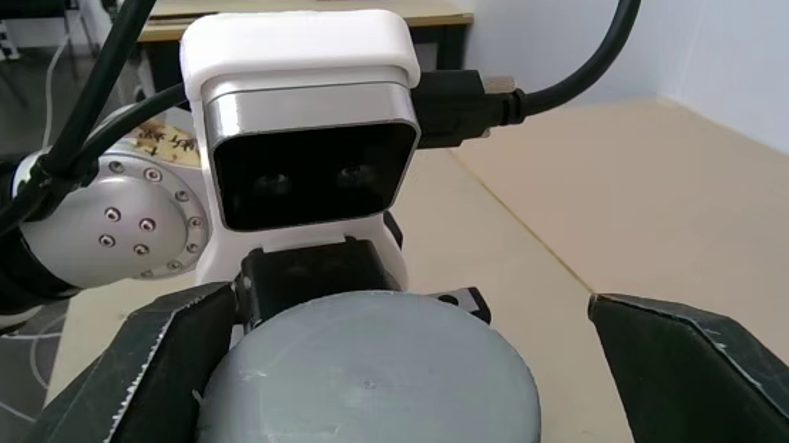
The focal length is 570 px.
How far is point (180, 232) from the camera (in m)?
0.21
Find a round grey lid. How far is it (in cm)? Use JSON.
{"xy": [393, 386], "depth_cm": 8.2}
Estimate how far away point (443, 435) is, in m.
0.07
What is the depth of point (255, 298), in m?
0.13
